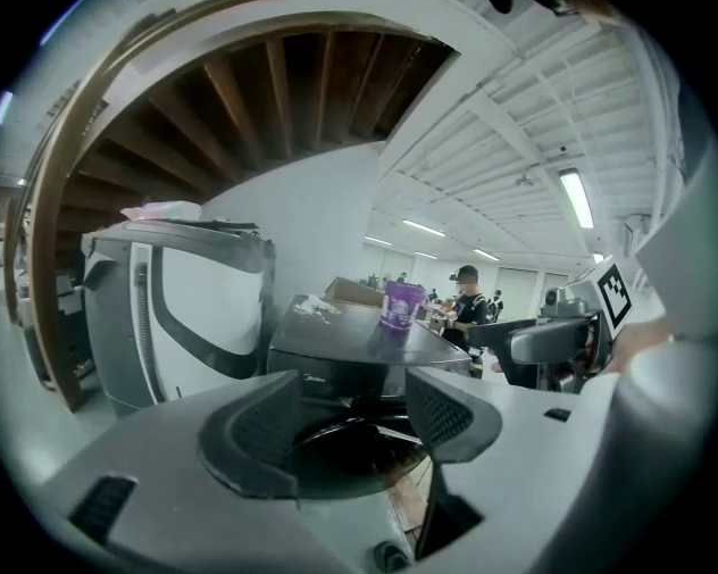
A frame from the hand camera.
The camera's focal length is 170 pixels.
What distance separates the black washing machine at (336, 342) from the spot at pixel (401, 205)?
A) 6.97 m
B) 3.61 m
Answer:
B
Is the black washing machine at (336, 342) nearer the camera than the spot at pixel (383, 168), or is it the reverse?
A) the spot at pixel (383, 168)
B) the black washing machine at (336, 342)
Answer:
B
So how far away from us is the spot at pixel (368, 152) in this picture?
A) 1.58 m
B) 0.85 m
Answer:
A
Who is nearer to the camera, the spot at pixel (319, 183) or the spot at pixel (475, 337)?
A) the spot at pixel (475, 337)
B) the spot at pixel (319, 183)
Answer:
A
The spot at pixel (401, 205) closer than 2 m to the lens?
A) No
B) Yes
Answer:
A
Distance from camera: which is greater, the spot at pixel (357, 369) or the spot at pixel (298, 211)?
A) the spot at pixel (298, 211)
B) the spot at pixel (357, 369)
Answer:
A
